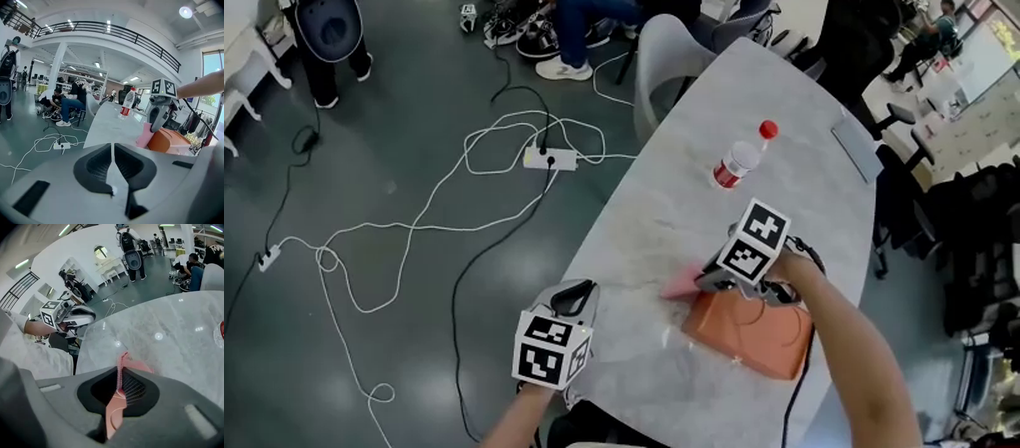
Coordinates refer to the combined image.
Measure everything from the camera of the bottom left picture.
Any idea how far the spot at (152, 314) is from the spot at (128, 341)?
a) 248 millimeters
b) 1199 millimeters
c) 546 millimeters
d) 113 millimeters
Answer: d)
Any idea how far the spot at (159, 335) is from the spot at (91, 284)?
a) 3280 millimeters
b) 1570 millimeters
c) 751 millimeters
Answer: a)
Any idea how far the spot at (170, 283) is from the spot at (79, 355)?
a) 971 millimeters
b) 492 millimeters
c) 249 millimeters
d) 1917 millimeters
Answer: d)
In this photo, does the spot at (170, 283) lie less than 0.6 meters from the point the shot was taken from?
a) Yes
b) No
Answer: b)
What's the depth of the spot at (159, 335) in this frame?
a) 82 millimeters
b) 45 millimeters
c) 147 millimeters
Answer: c)
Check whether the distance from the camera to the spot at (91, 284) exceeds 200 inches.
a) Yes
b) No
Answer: b)
